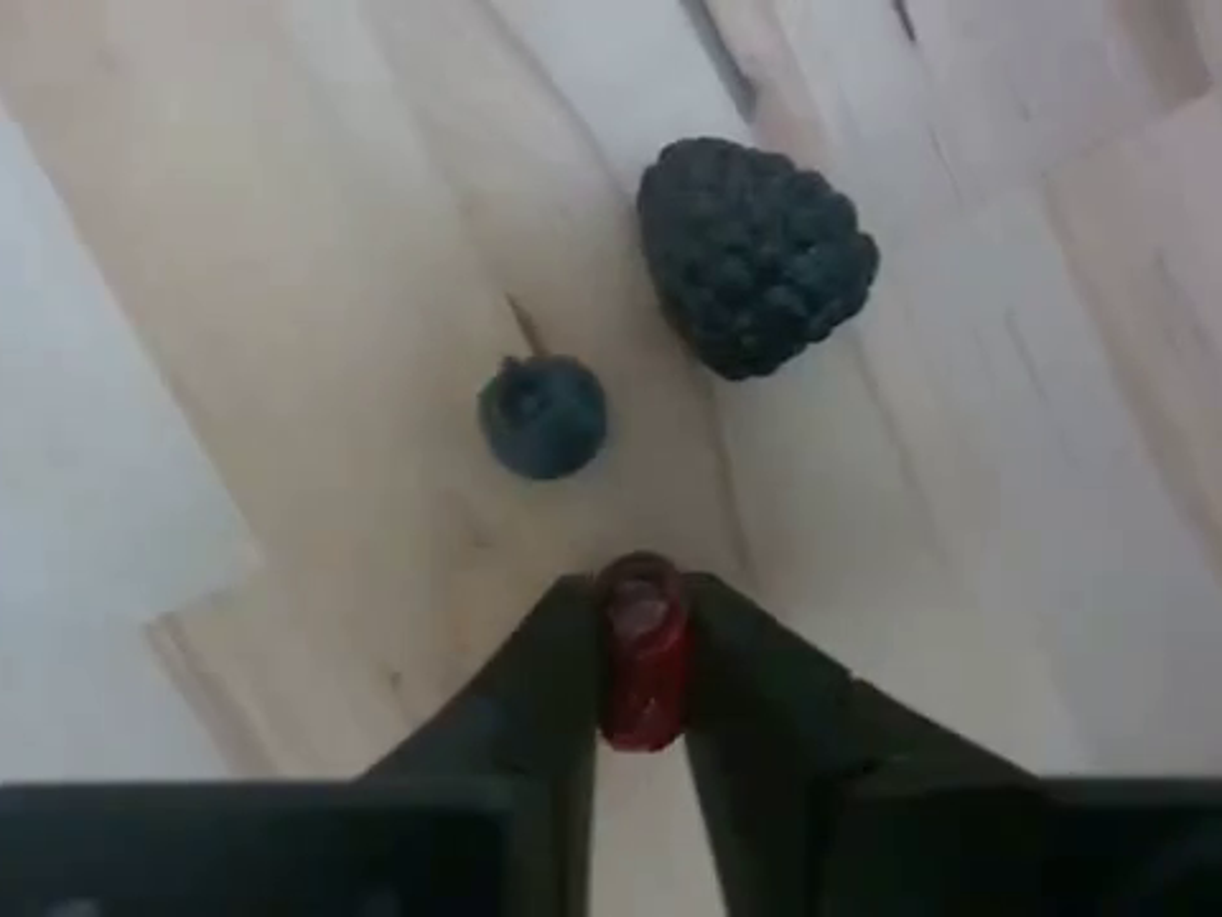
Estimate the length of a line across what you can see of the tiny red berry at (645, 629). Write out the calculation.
Physical size ≈ 2.3 cm
Endpoints: (644, 553), (648, 752)
Apparent size = √((648 − 644)² + (752 − 553)²) = 199 px
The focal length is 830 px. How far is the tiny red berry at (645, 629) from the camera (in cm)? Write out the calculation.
Depth = focal length × physical size ÷ apparent size = 830 × 2.3 ÷ 199 = 9.6 cm
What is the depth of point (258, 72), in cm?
9.2
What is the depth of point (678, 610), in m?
0.093
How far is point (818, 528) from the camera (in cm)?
10.1
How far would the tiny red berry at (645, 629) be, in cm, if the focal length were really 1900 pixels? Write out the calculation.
Depth = focal length × physical size ÷ apparent size = 1900 × 2.3 ÷ 199 = 22.0 cm
